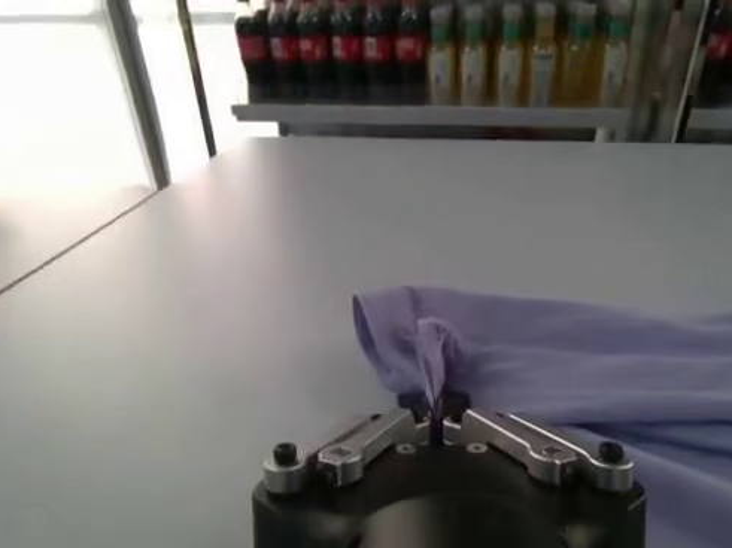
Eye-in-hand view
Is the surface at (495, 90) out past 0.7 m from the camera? yes
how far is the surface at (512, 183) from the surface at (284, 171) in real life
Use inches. approx 9.4 in
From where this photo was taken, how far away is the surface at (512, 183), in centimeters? Somewhere near 47.7 cm.
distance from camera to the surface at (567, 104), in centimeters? 104.4 cm.
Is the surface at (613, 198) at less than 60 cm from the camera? yes
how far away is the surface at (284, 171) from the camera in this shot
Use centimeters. 53.6 cm from the camera.
